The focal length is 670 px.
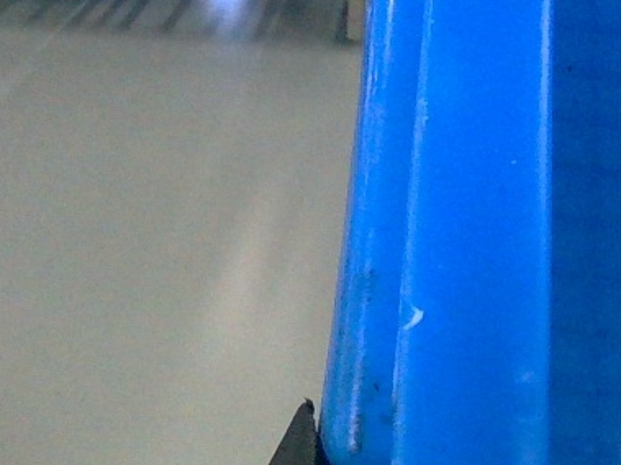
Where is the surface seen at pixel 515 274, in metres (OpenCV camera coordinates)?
(0.021, 0.004, 0.066)

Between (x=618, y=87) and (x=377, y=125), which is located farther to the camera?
(x=618, y=87)

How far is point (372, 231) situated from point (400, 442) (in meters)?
0.025

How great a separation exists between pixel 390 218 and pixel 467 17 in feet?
0.079

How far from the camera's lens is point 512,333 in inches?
2.54

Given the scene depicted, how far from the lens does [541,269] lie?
6.7 centimetres

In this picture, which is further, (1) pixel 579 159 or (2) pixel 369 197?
(1) pixel 579 159

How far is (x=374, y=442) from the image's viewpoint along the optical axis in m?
0.068

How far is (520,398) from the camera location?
63mm

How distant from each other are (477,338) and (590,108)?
218 millimetres

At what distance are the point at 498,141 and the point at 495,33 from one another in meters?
0.013

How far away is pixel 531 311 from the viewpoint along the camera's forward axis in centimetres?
6.5

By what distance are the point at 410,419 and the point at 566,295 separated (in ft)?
0.618

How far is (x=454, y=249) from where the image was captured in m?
0.067

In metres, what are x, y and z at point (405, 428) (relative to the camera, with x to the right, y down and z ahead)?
(0.009, 0.019, 0.063)

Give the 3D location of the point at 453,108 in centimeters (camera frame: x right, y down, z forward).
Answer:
(1.5, -1.3, 7.2)

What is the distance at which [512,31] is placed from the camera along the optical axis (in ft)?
0.243

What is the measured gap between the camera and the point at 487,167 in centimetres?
7.0

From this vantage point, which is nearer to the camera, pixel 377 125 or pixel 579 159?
pixel 377 125

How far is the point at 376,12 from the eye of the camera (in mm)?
83

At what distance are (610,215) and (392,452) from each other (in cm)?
20.5
